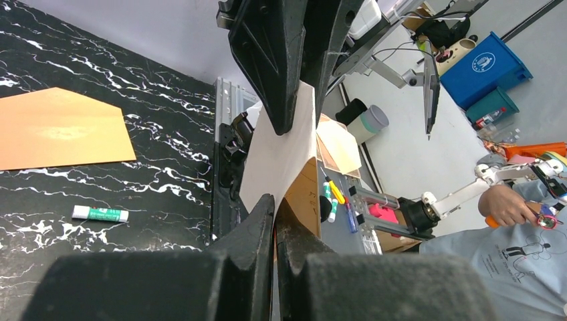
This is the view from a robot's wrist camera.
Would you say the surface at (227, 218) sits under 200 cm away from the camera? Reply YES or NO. YES.
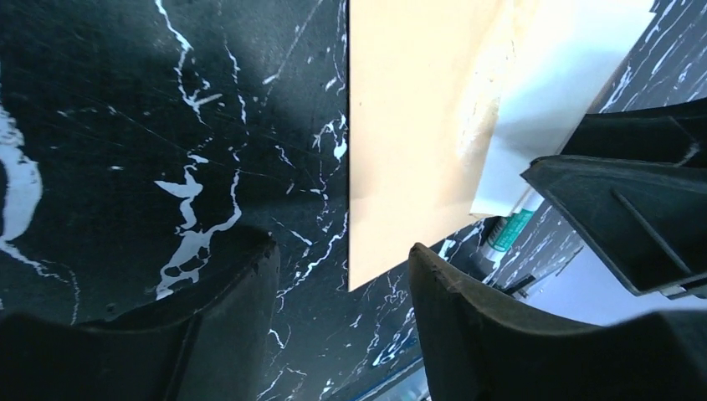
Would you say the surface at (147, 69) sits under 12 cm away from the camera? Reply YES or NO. YES.
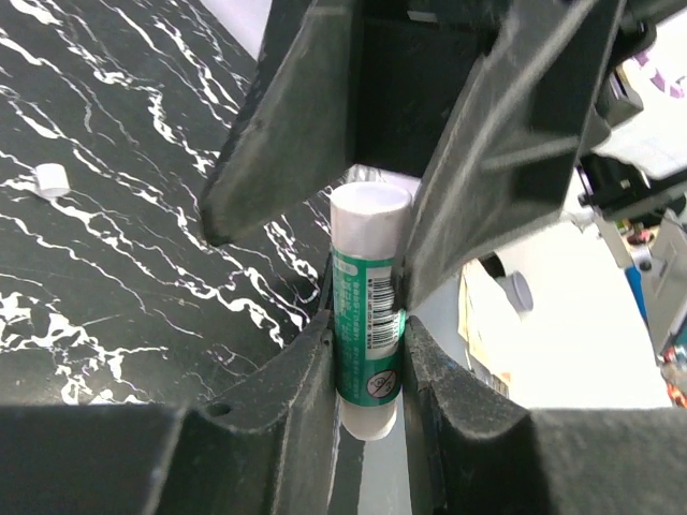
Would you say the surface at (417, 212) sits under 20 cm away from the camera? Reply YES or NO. YES.
